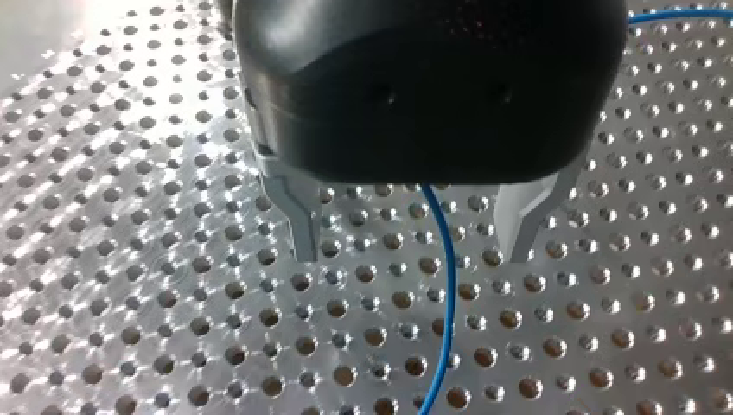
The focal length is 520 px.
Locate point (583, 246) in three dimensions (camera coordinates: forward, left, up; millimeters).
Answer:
(237, -95, -10)

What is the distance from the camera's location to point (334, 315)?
223 millimetres

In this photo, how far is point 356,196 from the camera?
0.249m

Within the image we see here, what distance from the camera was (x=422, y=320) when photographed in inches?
8.62

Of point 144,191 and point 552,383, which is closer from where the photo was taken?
point 552,383

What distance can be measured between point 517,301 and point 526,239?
0.068 m

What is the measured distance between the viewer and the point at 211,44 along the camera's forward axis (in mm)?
298

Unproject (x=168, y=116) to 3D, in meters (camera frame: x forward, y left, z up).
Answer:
(0.273, 0.106, 0.056)

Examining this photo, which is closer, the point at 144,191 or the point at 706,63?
the point at 144,191

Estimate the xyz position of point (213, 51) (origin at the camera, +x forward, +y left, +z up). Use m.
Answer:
(0.295, 0.089, 0.097)

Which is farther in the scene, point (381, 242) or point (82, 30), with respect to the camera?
point (82, 30)

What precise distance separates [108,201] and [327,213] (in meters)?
0.104

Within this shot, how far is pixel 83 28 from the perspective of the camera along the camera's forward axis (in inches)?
12.02

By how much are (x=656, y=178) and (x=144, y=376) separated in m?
0.244

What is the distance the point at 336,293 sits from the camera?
22.5 cm

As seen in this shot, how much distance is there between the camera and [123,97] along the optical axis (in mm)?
280

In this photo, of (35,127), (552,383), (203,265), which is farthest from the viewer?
(35,127)

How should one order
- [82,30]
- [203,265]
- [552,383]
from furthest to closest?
1. [82,30]
2. [203,265]
3. [552,383]

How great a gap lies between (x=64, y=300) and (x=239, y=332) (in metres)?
0.078

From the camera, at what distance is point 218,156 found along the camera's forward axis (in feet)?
0.855

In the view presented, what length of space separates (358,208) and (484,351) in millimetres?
85

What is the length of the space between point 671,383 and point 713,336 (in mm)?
29

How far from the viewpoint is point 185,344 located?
0.216m
